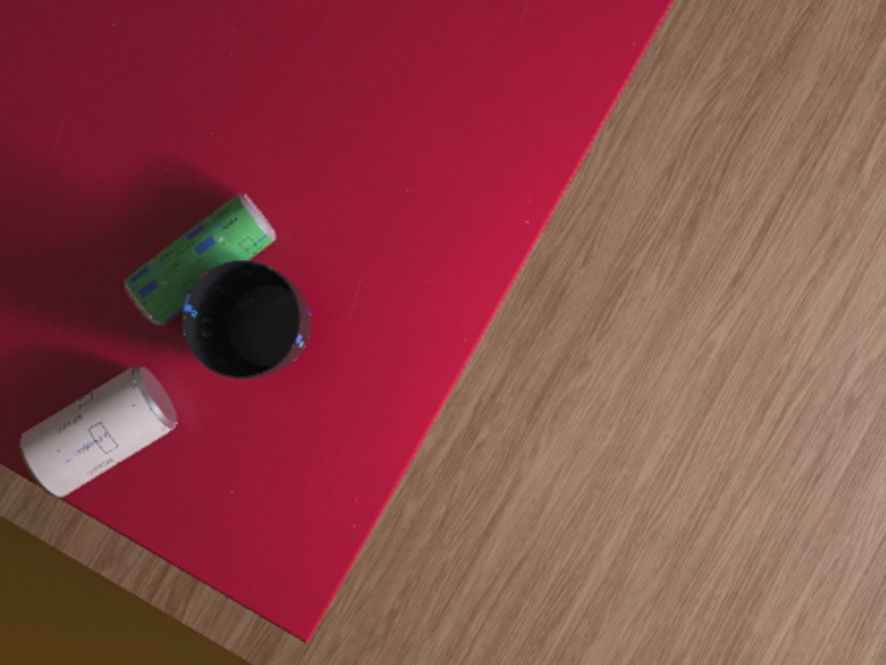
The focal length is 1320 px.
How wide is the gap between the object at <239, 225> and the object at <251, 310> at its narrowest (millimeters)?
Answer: ~12 millimeters
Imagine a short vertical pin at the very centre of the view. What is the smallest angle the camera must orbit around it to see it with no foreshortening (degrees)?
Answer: ~86 degrees
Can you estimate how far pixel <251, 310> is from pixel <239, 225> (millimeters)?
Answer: ~87 millimeters
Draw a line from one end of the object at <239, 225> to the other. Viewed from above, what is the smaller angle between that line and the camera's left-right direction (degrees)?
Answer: ~38 degrees
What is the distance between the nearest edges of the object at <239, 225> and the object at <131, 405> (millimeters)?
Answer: ~39 millimeters
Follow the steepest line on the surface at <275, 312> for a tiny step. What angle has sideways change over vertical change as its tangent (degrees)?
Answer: ~90 degrees
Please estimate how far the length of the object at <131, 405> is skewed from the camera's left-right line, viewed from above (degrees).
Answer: ~31 degrees
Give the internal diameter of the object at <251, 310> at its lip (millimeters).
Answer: ~95 millimeters
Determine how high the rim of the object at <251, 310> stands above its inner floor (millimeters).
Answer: ~120 millimeters
